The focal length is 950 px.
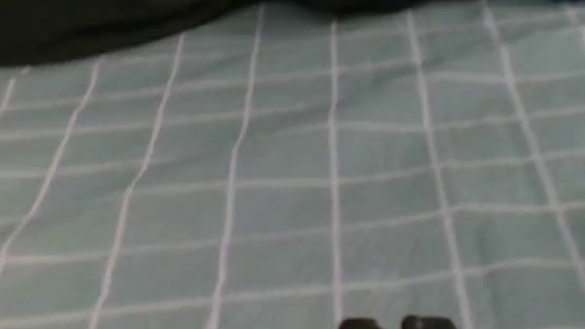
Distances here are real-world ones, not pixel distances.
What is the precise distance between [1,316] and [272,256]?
108mm

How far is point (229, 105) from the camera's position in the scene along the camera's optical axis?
1.699 feet

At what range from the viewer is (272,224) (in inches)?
16.24

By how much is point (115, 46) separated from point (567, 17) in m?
0.275

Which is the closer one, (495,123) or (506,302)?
(506,302)

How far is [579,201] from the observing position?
0.393 meters

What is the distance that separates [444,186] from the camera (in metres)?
0.418

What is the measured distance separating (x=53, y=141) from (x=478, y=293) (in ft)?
0.841

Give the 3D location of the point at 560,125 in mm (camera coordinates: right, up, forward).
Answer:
(128, 19, 449)

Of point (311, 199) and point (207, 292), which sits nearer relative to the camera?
point (207, 292)

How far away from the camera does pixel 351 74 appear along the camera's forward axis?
52.9 centimetres

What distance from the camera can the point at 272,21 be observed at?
23.83 inches

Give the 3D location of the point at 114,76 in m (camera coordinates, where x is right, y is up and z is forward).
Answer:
(-0.104, 0.052, 0.570)

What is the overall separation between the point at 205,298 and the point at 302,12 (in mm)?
281

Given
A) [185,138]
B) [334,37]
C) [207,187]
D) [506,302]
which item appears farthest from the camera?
[334,37]

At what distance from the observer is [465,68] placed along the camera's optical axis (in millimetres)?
512

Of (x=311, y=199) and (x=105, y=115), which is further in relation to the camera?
(x=105, y=115)

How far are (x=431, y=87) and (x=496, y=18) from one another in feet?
0.310

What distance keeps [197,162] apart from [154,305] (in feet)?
0.345

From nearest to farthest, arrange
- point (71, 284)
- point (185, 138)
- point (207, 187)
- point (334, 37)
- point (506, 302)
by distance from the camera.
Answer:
point (506, 302)
point (71, 284)
point (207, 187)
point (185, 138)
point (334, 37)

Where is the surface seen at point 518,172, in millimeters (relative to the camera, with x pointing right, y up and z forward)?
(101, -4, 419)

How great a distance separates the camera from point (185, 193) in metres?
0.447

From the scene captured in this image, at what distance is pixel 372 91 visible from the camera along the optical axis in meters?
0.506
